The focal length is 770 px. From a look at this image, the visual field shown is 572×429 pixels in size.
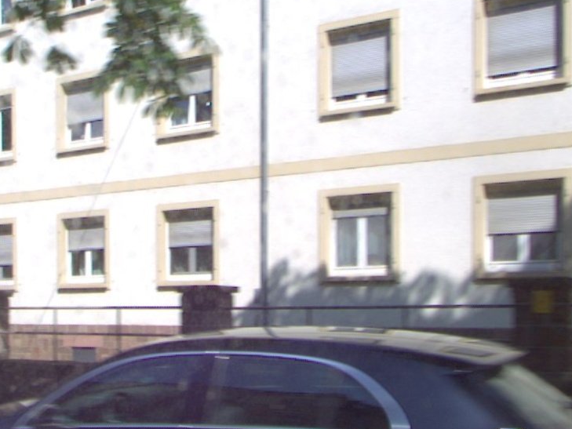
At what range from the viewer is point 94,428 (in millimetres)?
3819

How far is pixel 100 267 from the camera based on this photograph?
17.4 m

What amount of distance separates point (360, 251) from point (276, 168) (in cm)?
225

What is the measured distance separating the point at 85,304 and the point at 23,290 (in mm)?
1879

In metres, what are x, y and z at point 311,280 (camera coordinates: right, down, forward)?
(0.44, 1.20, 14.83)

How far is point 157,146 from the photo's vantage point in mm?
16468

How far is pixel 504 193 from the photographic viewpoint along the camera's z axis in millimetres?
13849

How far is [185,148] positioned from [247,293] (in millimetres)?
3240

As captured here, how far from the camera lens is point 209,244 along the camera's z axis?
52.3 feet

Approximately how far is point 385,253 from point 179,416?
11.1 metres

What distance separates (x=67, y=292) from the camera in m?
17.1

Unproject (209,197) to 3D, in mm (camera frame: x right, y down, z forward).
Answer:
(-1593, -336, 15856)

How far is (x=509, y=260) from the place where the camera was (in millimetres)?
13754

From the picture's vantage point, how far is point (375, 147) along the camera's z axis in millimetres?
14626

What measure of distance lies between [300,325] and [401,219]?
104 inches

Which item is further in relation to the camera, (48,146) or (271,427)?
(48,146)

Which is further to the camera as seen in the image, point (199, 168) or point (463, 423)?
point (199, 168)

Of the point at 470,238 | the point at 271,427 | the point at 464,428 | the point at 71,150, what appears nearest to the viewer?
the point at 464,428

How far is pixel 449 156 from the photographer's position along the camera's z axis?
14.1 m

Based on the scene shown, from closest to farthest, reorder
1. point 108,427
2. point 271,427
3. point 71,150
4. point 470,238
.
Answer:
point 108,427
point 271,427
point 470,238
point 71,150

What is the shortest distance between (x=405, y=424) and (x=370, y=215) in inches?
450

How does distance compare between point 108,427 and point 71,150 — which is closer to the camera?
point 108,427

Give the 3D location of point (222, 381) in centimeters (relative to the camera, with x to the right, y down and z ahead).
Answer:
(-32, 82, 387)
